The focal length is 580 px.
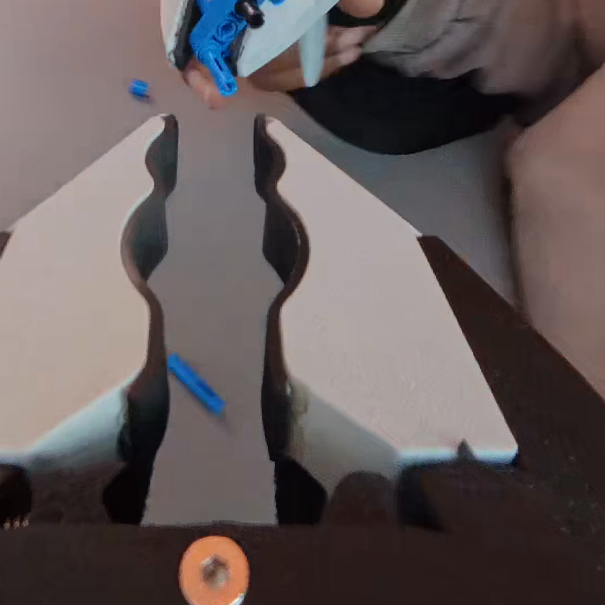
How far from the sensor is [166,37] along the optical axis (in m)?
0.14

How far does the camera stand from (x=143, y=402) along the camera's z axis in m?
0.07

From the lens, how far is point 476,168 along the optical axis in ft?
1.19

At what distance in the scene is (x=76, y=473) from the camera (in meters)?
0.07

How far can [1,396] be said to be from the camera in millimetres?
69

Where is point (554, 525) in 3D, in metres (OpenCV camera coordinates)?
(0.024, 0.020, 0.068)

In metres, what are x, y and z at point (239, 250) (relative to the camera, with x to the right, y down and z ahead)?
(-0.029, -0.025, 0.246)

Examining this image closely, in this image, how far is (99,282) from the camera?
8.3cm

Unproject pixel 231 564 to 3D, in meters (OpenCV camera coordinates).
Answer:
(-0.007, 0.022, 0.058)

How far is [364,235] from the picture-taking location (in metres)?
0.10

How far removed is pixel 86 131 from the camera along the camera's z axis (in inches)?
9.67

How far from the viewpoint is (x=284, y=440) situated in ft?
0.27
